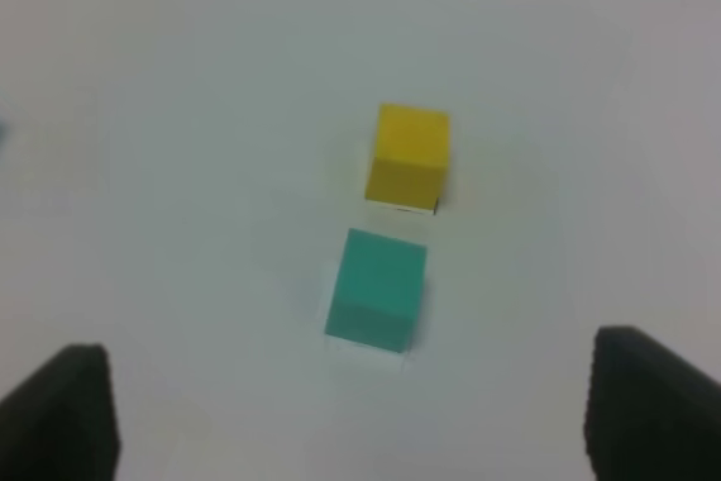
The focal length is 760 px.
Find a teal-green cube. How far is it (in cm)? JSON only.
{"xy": [376, 289], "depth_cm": 35.7}
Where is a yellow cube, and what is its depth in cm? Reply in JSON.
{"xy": [411, 155], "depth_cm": 40.8}
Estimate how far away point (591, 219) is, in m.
0.442
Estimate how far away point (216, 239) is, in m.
0.409
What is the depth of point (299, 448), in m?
0.343
